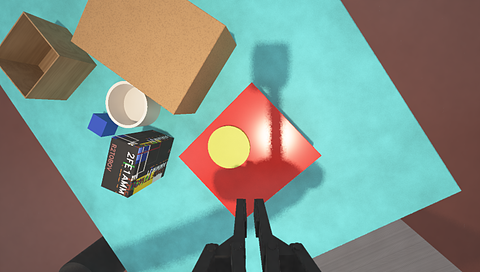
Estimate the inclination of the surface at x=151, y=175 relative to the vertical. 0 degrees
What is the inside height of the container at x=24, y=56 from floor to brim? 5.5cm
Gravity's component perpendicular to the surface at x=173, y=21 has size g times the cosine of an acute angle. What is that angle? 0 degrees
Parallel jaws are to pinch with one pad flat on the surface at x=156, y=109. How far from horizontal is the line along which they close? 0 degrees
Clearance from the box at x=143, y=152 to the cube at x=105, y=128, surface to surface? 5.8cm
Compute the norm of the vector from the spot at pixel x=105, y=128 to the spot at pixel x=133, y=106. 5.3cm
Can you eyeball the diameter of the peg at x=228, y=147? 5.1cm
